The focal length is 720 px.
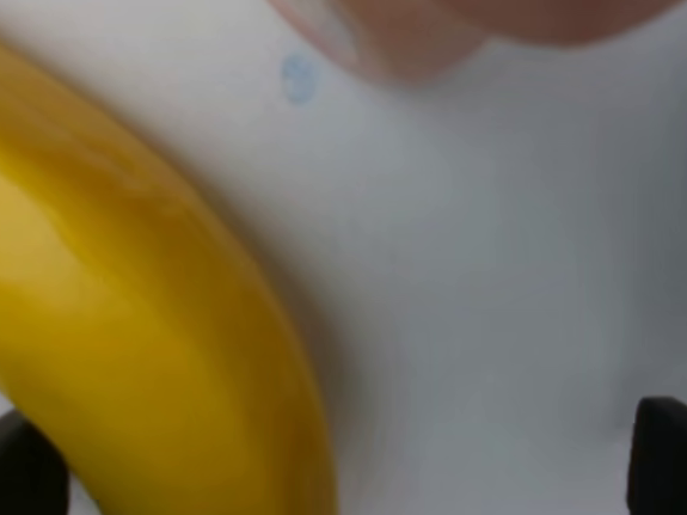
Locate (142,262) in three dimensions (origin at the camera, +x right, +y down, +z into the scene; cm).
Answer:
(-2.6, 0.1, 9.2)

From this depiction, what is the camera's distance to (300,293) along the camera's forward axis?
12.6cm

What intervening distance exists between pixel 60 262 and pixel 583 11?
0.294 feet

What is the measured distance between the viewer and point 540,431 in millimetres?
134

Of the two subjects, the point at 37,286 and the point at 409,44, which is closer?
the point at 37,286

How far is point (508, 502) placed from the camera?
0.447 ft

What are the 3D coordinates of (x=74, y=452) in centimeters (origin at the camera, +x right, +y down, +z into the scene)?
(-3.7, 2.6, 9.8)

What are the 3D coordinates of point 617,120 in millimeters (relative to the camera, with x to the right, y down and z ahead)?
(46, -23, 124)

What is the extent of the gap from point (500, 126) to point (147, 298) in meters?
0.07

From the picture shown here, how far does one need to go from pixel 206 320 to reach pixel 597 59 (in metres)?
0.08

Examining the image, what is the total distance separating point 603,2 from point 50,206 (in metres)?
0.09

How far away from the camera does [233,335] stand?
0.10m

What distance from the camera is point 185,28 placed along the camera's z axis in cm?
11.5

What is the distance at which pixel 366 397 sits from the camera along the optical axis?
130 millimetres

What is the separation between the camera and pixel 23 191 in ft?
0.28

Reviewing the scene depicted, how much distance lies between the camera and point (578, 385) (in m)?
0.13

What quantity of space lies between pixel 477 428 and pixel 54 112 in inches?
3.49

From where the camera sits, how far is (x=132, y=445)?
95mm

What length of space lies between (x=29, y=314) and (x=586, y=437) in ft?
0.32

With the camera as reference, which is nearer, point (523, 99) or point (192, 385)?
point (192, 385)
